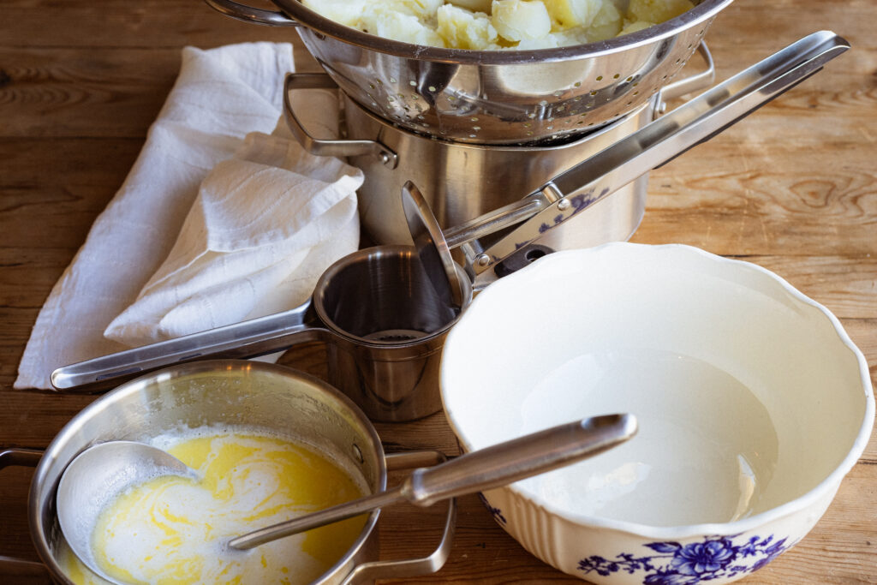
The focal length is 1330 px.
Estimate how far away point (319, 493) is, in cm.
75.3
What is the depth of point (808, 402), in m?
0.770
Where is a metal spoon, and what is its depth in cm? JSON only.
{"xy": [416, 488], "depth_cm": 63.2}
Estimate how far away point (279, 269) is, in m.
0.894
